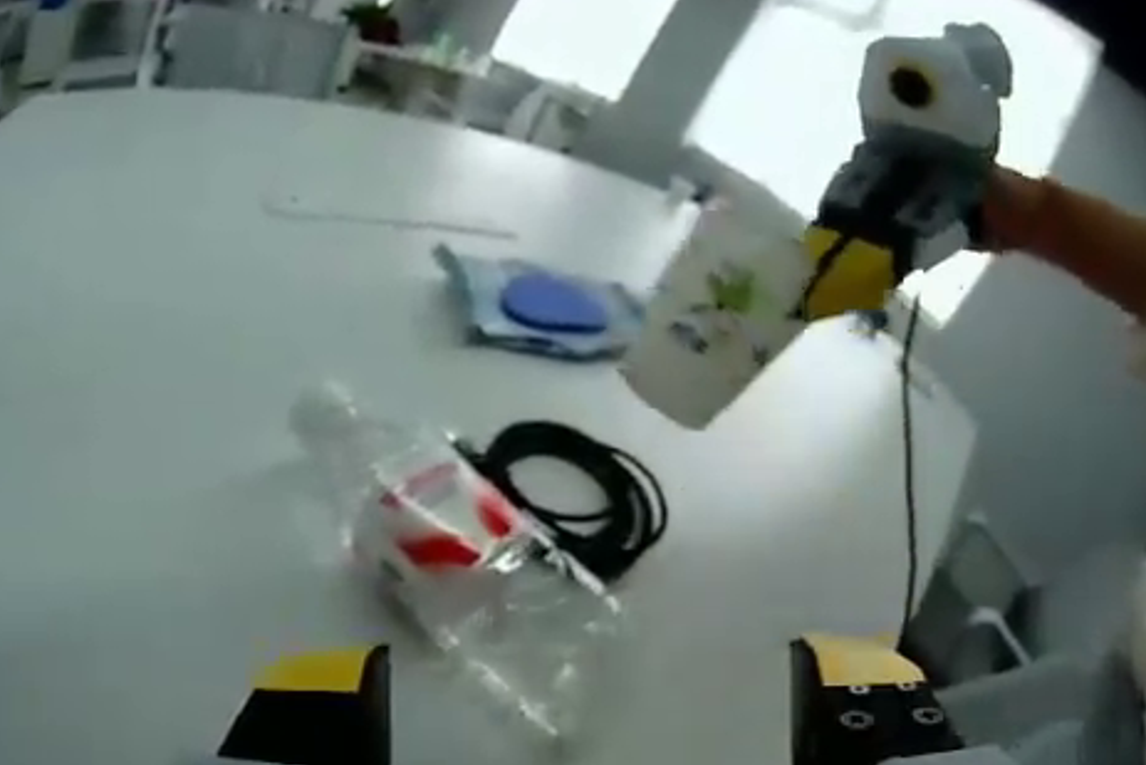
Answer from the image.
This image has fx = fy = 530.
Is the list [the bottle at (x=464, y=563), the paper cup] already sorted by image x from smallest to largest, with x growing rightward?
yes
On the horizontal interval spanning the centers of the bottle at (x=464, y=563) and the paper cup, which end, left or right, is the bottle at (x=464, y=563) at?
left
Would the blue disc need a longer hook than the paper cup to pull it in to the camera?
yes
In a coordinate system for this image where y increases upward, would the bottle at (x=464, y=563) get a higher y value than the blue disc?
no
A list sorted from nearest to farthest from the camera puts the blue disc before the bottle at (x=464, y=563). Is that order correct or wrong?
wrong
